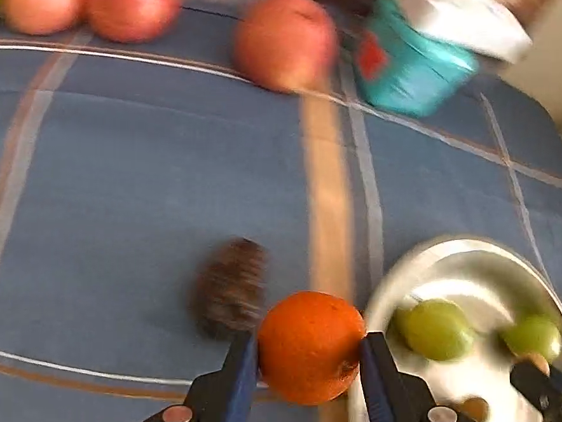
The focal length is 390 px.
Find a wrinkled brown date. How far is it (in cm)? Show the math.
Position in the image: (228, 289)
Opposite edges: (195, 282), (263, 294)
Apparent size = sqrt((263 - 195)**2 + (294 - 282)**2) = 69 px
Actual size ~ 3.4 cm
Depth = focal length * actual size / apparent size = 390 * 3.4 / 69 = 19.2 cm
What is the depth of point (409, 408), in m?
0.080
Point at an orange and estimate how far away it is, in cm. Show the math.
Position in the image: (309, 335)
Opposite edges: (296, 402), (320, 292)
Apparent size = sqrt((320 - 296)**2 + (402 - 292)**2) = 113 px
Actual size ~ 3.6 cm
Depth = focal length * actual size / apparent size = 390 * 3.6 / 113 = 12.4 cm
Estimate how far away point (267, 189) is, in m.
0.241
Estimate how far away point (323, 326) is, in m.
0.115
